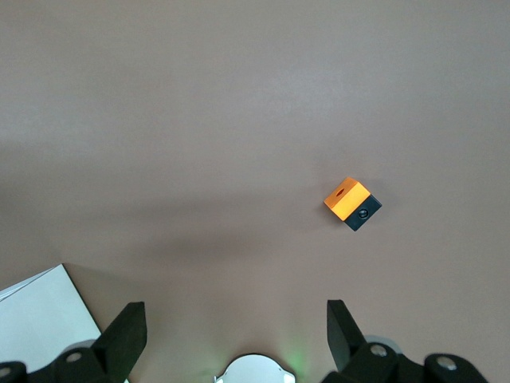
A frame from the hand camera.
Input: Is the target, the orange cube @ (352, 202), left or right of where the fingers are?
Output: Right, no doubt.
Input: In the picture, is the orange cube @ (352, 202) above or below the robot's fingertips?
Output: In the picture, the orange cube @ (352, 202) is above the robot's fingertips.
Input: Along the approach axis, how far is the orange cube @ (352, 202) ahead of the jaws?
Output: Still 15.7 inches.
